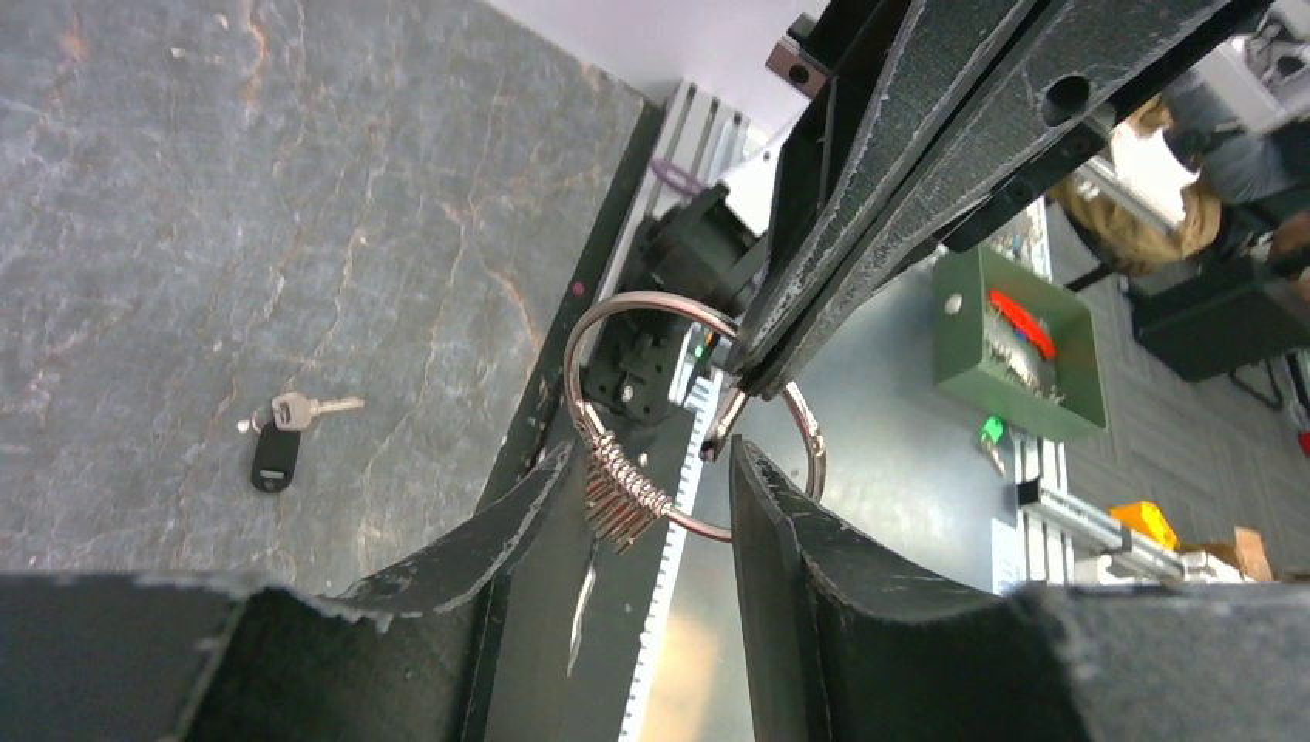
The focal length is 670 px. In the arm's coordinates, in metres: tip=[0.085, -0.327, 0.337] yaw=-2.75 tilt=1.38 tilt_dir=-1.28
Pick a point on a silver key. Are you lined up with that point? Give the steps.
Silver key: at (308, 410)
Where the gripper would land if lowered vertically: (426, 621)
Gap right in the picture ≈ -0.092 m
Gap up in the picture ≈ 0.121 m
Picture right, in the arm's axes = (cos(yaw), sin(yaw)) = (cos(-2.75), sin(-2.75)) = (-0.924, -0.382)
Picture up, in the arm's axes = (-sin(yaw), cos(yaw)) = (0.382, -0.924)
Move = gap right × picture right + gap up × picture up = -0.092 × (-0.924, -0.382) + 0.121 × (0.382, -0.924) = (0.131, -0.077) m
Target = tip + move = (0.085, -0.327) + (0.131, -0.077) = (0.216, -0.404) m
Distance to move = √(0.131² + (-0.077)²) = 0.152 m
Lined up (within 0.02 m)? 0.152 ≥ 0.02, so no
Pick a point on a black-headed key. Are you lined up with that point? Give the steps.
Black-headed key: at (275, 458)
Where the gripper would land if lowered vertically: (426, 621)
Gap right in the picture ≈ -0.103 m
Gap up in the picture ≈ 0.087 m
Picture right, in the arm's axes = (cos(yaw), sin(yaw)) = (cos(-2.75), sin(-2.75)) = (-0.924, -0.382)
Picture up, in the arm's axes = (-sin(yaw), cos(yaw)) = (0.382, -0.924)
Move = gap right × picture right + gap up × picture up = -0.103 × (-0.924, -0.382) + 0.087 × (0.382, -0.924) = (0.128, -0.041) m
Target = tip + move = (0.085, -0.327) + (0.128, -0.041) = (0.213, -0.368) m
Distance to move = √(0.128² + (-0.041)²) = 0.134 m
Lined up (within 0.02 m)? 0.134 ≥ 0.02, so no
